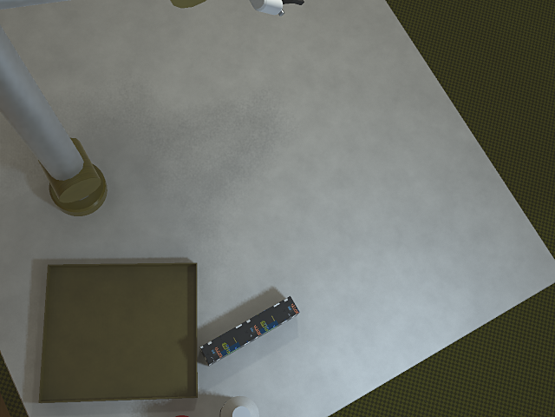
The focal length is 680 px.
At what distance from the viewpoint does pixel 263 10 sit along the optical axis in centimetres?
101.3

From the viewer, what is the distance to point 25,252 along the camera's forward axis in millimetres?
1327

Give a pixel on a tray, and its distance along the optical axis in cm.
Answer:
[120, 333], 129.8 cm

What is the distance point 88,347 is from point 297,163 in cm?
55.7

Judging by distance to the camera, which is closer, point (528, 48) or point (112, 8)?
point (112, 8)

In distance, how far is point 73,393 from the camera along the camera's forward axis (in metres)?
1.256

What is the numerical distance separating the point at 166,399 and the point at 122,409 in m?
0.082

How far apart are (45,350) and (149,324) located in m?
0.195

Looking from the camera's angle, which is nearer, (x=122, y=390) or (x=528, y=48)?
(x=122, y=390)

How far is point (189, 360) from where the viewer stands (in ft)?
4.254

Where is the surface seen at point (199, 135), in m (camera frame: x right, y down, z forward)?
(-0.163, -0.152, 1.440)

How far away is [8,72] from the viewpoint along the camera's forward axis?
0.849 metres

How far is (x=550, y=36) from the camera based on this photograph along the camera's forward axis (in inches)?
102.67

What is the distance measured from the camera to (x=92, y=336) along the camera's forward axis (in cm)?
129.0

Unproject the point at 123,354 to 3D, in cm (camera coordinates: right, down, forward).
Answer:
(-28.9, 27.5, 128.6)

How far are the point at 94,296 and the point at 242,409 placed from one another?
1.235 ft

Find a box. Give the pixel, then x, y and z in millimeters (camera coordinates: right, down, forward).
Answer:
(249, 331), at (-53, 230, 1282)

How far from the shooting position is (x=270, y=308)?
1.300 metres

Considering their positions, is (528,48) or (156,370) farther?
(528,48)
